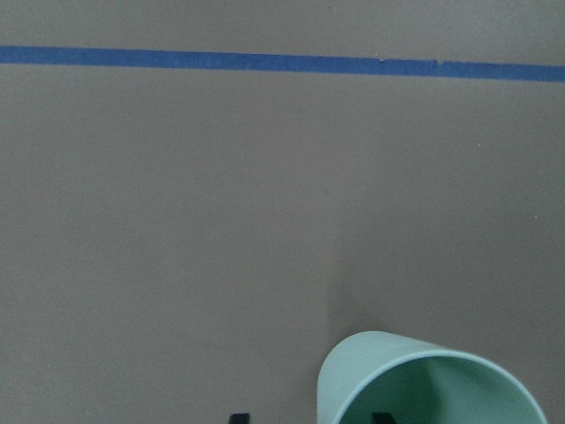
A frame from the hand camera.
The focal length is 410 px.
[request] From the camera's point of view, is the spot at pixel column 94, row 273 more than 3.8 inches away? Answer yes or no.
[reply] Yes.
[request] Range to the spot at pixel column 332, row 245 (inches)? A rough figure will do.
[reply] ~9 inches.
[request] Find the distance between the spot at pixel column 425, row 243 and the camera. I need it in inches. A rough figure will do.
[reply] ~9 inches.
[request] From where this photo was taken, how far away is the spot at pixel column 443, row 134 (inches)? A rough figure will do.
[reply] ~9 inches.
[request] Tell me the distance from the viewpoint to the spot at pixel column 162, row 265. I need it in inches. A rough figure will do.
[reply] ~9 inches.
